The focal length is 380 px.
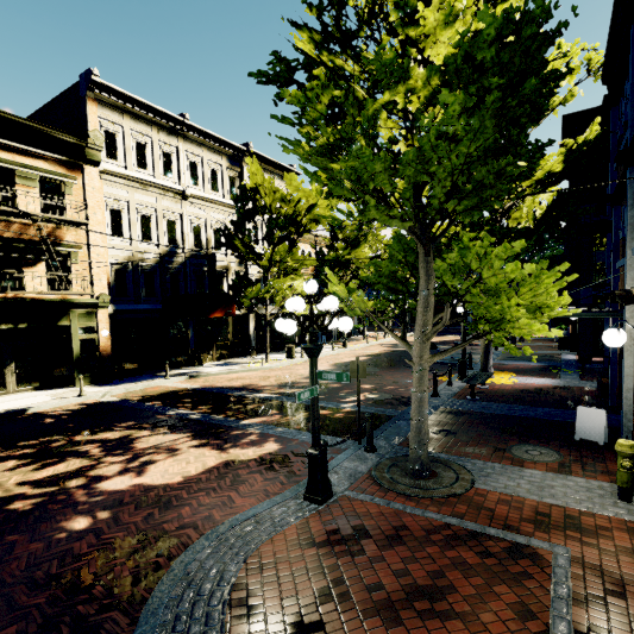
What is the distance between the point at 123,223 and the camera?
19595 mm

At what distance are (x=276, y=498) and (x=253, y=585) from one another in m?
1.87

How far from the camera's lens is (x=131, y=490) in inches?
281

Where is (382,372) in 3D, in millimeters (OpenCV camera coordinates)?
(3294, 2863, 19067)

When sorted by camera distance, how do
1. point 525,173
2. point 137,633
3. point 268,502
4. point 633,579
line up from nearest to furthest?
1. point 137,633
2. point 633,579
3. point 268,502
4. point 525,173

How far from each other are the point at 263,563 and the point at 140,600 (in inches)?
58.8

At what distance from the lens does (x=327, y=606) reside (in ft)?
13.4

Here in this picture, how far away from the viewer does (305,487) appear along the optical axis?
674 cm

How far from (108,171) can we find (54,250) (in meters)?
4.88

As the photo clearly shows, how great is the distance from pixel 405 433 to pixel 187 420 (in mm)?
6657

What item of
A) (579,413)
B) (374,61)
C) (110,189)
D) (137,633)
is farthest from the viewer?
(110,189)

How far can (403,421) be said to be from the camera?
10.5 metres

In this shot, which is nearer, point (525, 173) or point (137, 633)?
point (137, 633)

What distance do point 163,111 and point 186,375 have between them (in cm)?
1417

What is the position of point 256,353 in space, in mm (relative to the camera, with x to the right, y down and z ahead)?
(-4376, 2727, 27329)

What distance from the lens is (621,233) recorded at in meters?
10.9

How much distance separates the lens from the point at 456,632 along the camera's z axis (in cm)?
362

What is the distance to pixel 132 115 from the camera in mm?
20084

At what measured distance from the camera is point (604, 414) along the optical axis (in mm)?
8344

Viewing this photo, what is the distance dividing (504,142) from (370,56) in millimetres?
4498

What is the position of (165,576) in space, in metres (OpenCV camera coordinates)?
(-1.92, 3.30, 4.66)

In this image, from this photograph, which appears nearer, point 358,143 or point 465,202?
point 358,143

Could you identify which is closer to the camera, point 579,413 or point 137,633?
point 137,633
